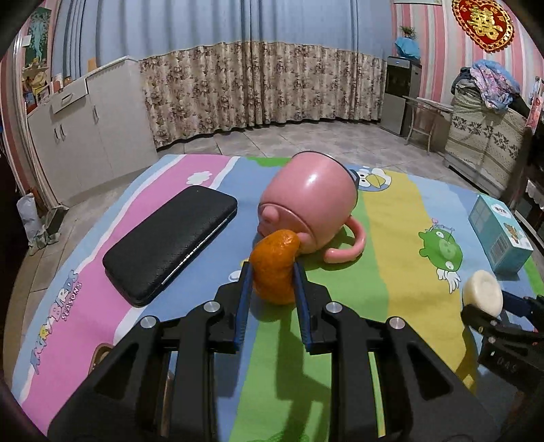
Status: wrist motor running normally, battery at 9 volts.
Prompt: Is the distance from the camera to the point at (351, 257) smaller than the distance from the camera to the point at (115, 168)? (yes/no)
Response: yes

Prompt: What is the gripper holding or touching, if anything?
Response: A roundish orange-red object

Prompt: Which is at a greater distance from the camera, the point at (121, 137) or the tipped pink mug near (311, 213)?
Response: the point at (121, 137)

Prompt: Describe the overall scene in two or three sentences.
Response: A gripper reaches over a table covered with a striped, cartoon-print cloth, where a mug lies on its side and several other items are spread out. Behind the table is a tiled room with pale cabinets, a patterned curtain and some furniture with cloth piled on it.

Prompt: In this image, which is closer: the point at (358, 98) or the spot near (274, 269)?
Response: the spot near (274, 269)

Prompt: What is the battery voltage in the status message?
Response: 9 volts

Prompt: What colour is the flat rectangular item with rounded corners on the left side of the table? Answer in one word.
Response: Black

